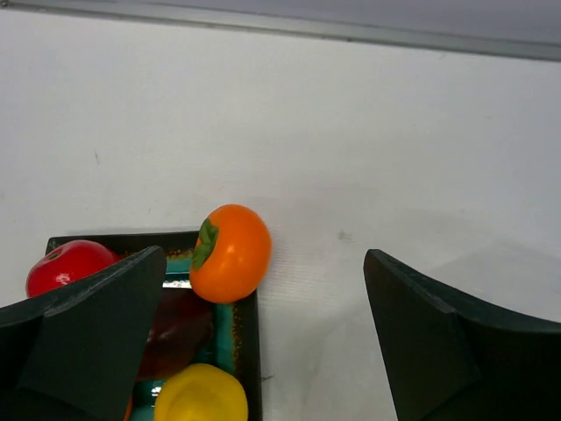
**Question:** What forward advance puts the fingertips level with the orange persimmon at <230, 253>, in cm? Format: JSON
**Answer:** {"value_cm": 7.3}

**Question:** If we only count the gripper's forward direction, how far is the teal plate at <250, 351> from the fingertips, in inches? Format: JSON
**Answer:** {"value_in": 1.1}

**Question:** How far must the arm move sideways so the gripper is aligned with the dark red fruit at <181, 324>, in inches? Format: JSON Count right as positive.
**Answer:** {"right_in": -3.0}

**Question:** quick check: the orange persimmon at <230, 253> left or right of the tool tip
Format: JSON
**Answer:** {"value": "left"}

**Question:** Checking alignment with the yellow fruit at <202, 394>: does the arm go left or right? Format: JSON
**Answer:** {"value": "left"}

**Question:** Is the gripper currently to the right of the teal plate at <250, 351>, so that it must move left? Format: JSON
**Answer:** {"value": true}

